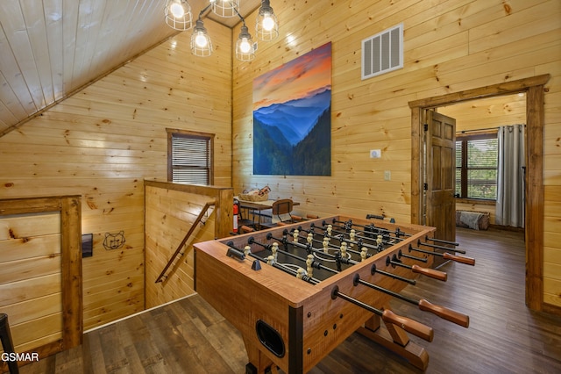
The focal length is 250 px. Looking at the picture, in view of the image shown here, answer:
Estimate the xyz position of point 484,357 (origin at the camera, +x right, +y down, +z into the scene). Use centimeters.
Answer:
(139, 117, 171)

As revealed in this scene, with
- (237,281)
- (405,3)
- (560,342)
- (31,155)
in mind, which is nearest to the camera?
(237,281)

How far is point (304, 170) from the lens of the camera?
4.32m

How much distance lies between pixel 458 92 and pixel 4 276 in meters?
4.24

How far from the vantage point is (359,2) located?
3.42 m

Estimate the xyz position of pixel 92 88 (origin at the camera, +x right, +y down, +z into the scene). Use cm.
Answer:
(-318, -167, 424)

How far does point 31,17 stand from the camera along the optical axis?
1.43 m

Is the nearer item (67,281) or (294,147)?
(67,281)

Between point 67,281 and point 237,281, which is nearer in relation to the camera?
point 237,281

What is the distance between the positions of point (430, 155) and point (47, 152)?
5.56m

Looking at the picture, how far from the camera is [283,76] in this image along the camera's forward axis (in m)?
4.63

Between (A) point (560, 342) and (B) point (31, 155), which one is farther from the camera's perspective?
(B) point (31, 155)

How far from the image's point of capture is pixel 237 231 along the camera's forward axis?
294 centimetres

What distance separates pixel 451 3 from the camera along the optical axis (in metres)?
2.67

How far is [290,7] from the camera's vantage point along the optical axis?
14.5 feet

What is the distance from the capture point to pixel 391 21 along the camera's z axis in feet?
10.2

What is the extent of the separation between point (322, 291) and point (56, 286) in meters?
2.18

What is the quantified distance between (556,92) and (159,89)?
221 inches

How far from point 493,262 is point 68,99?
6.81 meters

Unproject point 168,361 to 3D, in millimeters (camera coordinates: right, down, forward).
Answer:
(-778, 1210, 1745)

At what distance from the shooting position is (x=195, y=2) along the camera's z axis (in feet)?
12.2

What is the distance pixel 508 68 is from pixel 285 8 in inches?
144

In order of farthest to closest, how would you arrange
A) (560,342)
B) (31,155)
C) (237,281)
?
(31,155)
(560,342)
(237,281)
